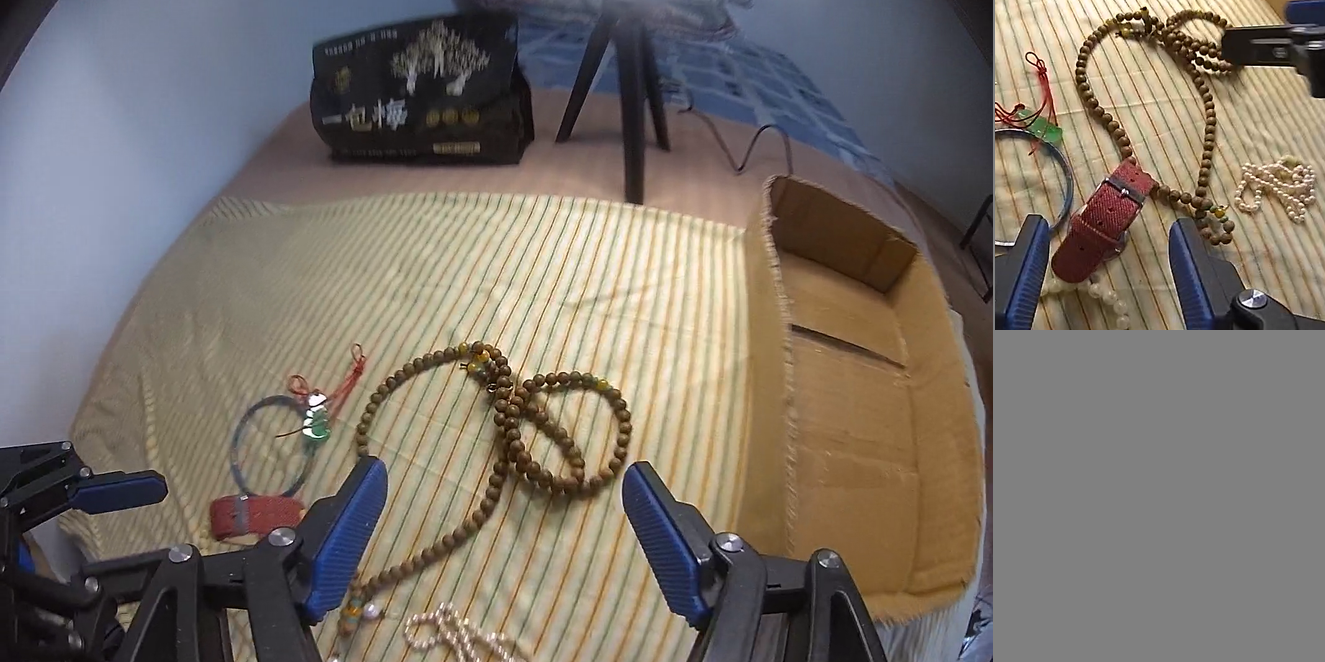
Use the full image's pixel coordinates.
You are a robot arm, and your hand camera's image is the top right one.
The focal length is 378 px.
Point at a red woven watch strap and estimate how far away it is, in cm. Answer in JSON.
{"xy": [1104, 220], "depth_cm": 15.0}
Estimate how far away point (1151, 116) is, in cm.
24.0
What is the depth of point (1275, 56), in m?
0.154
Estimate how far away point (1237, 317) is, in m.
0.075
